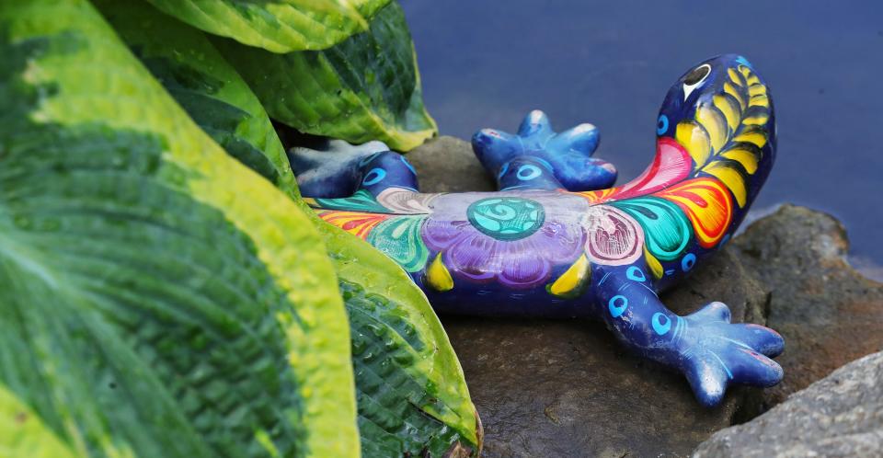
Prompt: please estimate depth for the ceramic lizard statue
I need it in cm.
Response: 66.6 centimeters, roughly.

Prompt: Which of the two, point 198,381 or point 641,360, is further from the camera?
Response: Point 641,360 lies farther out.

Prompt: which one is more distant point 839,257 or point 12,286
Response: Probably point 839,257.

